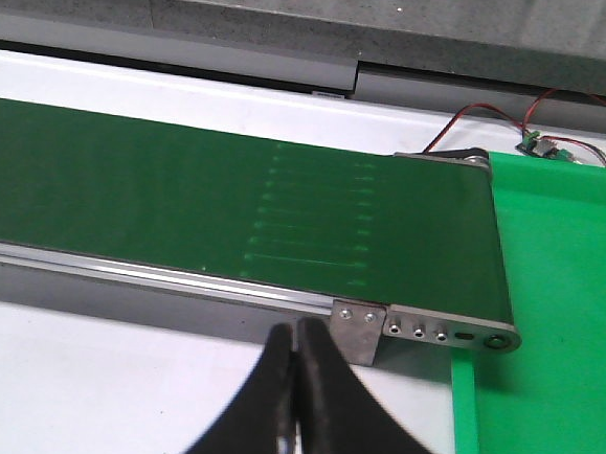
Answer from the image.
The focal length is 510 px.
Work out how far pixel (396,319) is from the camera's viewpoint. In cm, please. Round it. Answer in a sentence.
The camera is 32 centimeters from pixel (396,319).
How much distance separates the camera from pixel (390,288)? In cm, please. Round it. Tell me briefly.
33 centimeters from the camera.
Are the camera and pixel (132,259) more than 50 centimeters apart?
no
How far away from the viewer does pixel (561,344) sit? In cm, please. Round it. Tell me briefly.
Roughly 37 centimeters from the viewpoint.
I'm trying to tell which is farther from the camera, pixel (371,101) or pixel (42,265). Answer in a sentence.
That would be pixel (371,101).
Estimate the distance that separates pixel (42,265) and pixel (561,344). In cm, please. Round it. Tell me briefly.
Best guess: 37 centimeters.
